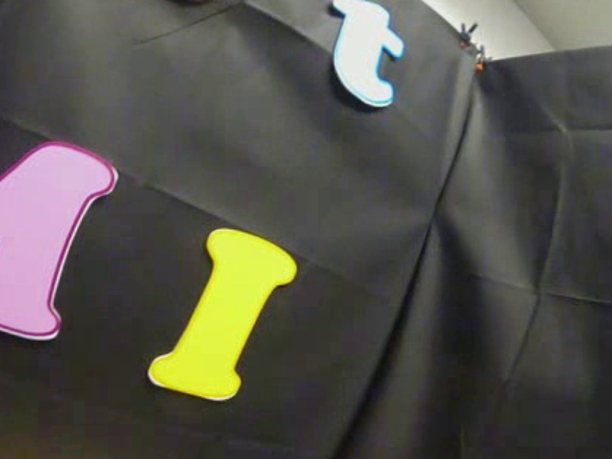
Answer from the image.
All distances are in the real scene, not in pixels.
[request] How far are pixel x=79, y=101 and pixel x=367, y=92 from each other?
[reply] 19.7in
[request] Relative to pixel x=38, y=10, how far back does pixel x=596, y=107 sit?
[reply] 9.0in
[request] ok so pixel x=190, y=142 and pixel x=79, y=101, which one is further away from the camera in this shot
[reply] pixel x=190, y=142
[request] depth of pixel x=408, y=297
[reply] 35.1in
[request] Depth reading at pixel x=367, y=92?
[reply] 32.5in
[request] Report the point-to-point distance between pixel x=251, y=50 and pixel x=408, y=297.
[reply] 23.2in
